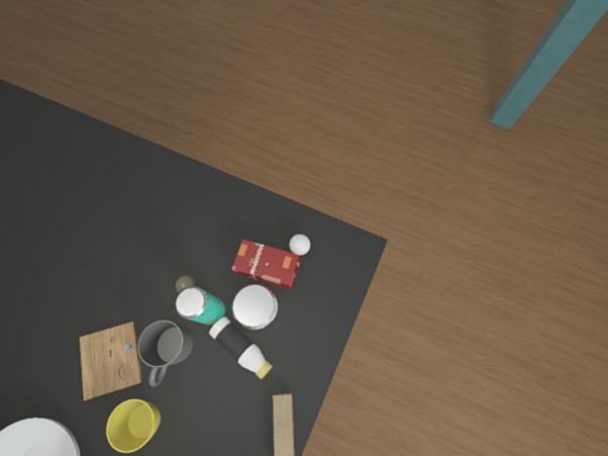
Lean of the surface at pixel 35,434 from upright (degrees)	62
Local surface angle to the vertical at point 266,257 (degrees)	90
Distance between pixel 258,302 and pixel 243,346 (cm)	8
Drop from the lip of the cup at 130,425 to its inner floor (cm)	5
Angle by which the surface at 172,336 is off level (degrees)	0
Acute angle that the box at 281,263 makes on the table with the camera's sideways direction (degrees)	17
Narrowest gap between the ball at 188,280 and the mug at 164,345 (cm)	6
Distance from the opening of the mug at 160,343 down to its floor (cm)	7
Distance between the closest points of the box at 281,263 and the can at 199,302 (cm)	6
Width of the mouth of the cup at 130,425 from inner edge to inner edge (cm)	8
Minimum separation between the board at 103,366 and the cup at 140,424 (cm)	3
